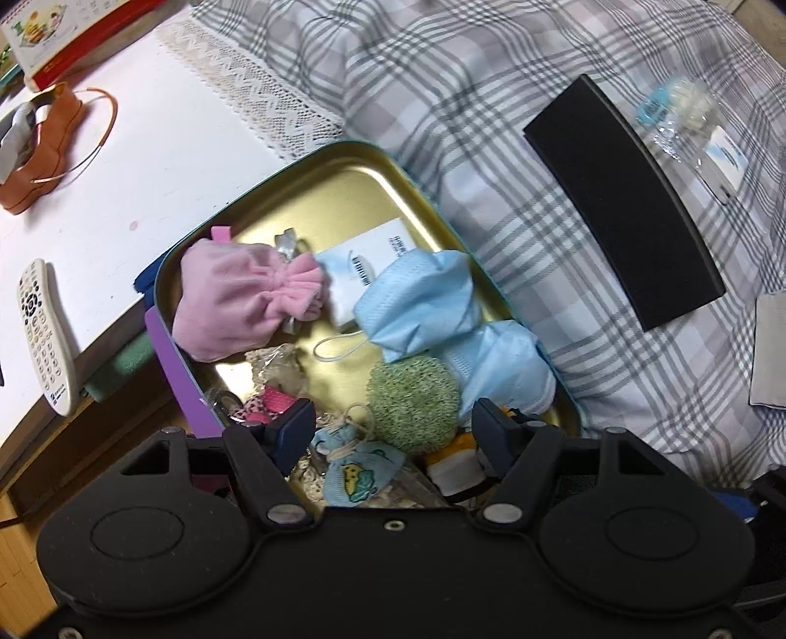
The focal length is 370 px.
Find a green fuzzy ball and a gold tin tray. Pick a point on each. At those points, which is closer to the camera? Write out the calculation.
Green fuzzy ball: pixel (412, 398), depth ≈ 20.9 cm
Gold tin tray: pixel (343, 196), depth ≈ 27.5 cm
Comparison: 20.9 < 27.5
Closer: green fuzzy ball
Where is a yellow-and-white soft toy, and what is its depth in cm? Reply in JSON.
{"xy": [456, 462], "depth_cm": 21.3}
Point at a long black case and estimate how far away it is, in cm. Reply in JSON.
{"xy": [624, 207], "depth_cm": 18.8}
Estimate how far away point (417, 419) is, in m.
0.209
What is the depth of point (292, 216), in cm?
27.0
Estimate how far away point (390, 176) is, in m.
0.272
